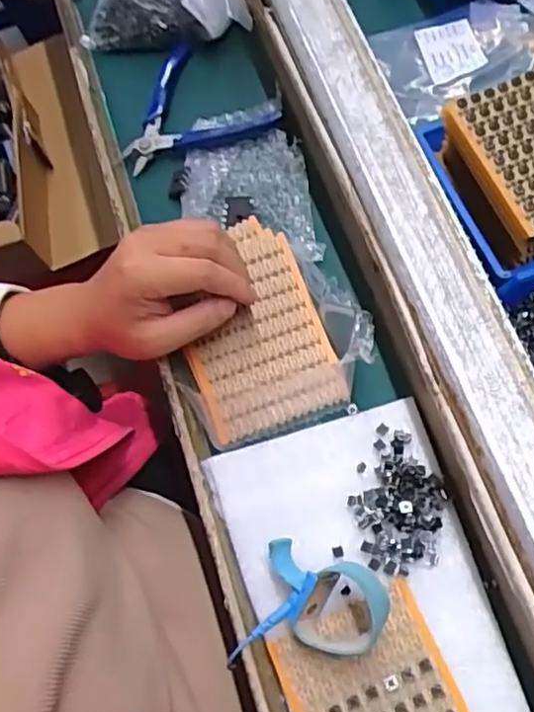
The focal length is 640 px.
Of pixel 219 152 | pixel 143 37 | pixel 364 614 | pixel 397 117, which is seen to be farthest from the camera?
pixel 143 37

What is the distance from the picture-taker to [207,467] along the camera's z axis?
1.304 ft

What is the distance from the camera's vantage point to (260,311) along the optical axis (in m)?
0.433

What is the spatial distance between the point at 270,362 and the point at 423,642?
7.68 inches

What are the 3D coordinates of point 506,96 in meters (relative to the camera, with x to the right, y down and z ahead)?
(0.175, -0.188, 0.463)

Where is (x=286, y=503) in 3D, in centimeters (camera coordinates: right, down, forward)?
(1.2, 9.0, 38.1)

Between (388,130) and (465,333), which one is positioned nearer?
(465,333)

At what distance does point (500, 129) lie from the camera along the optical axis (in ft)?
1.472

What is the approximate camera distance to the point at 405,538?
1.161 feet

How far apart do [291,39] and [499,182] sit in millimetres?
176

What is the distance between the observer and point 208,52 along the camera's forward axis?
22.18 inches

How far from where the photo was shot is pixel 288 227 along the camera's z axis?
1.521ft

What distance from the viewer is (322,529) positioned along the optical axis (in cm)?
37.1

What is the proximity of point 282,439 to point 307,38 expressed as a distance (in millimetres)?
284

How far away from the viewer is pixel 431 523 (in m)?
0.352

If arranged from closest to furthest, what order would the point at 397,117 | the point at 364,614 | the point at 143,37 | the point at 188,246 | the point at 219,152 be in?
1. the point at 364,614
2. the point at 188,246
3. the point at 397,117
4. the point at 219,152
5. the point at 143,37

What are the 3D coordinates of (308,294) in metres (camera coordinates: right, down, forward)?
(0.029, -0.040, 0.430)

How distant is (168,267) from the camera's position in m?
0.381

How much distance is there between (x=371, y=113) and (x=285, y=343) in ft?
0.526

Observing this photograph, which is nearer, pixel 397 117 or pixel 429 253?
pixel 429 253

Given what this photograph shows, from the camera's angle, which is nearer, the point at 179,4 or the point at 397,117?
the point at 397,117

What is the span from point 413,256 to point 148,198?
0.233m

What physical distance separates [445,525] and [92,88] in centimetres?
44.8
